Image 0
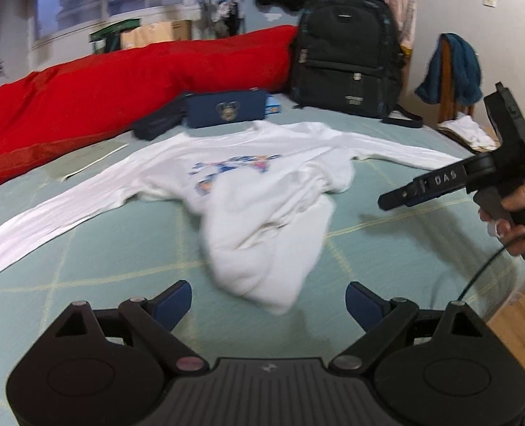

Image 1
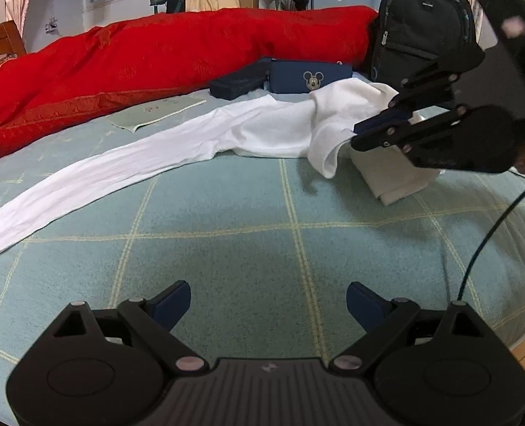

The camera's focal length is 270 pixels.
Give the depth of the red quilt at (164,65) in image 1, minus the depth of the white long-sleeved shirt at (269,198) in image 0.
30.0 cm.
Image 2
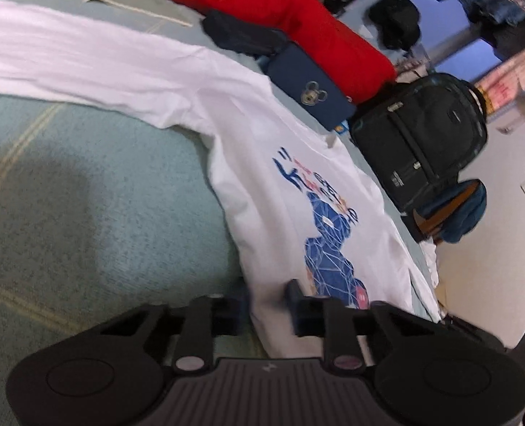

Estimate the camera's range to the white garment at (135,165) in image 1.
33.1 cm.
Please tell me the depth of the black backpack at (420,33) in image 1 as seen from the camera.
52.9 cm.
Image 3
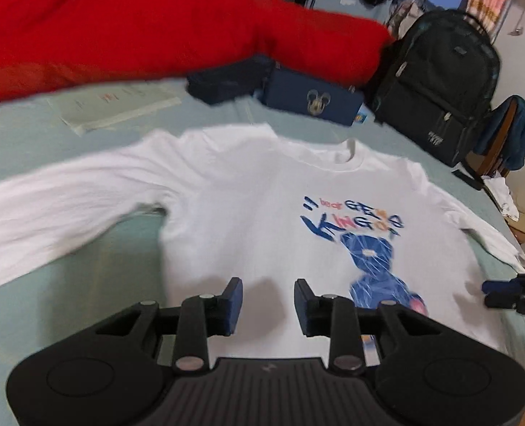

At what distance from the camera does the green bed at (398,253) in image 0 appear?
27.3 cm.
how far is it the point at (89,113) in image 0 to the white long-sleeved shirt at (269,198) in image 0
59.3 cm.
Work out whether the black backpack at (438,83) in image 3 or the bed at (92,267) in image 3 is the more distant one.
The black backpack.
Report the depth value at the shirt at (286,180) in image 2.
24.5 cm.
